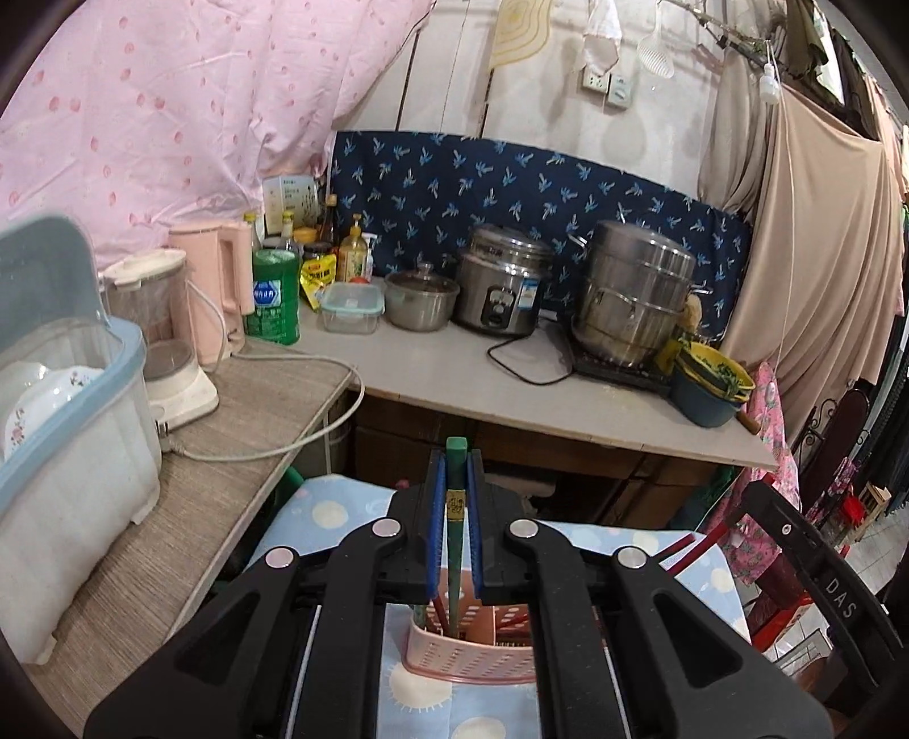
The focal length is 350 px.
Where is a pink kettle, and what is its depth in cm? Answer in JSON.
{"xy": [219, 290], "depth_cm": 47.5}
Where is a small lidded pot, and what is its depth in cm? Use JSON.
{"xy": [421, 299], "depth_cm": 80.1}
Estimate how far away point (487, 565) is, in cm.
7.1
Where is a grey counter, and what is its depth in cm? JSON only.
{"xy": [483, 387], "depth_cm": 67.9}
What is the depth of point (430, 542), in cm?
7.8
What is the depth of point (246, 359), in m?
0.554
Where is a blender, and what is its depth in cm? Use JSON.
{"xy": [165, 341], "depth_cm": 41.0}
